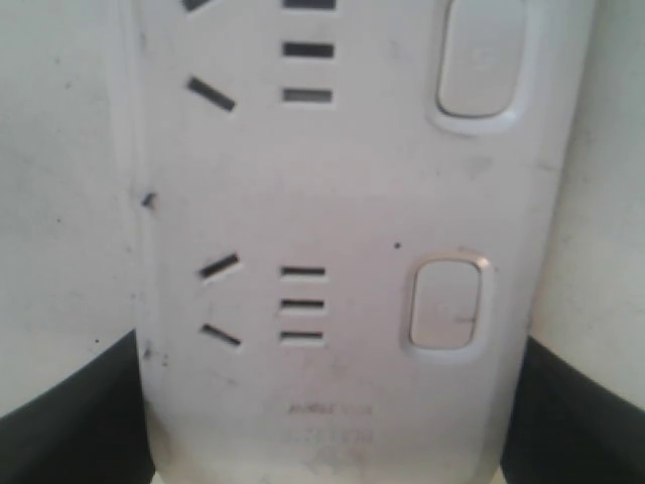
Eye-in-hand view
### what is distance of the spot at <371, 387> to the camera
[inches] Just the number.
3.3

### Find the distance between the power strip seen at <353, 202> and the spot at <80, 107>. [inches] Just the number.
2.4

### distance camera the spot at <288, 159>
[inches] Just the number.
2.8

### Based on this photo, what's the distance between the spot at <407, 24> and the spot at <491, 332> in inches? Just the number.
1.9

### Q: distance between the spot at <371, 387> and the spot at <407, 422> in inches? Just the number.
0.4

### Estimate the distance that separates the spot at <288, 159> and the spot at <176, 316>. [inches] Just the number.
1.2

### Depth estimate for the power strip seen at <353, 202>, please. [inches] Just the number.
2.9

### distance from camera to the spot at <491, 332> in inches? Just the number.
3.2

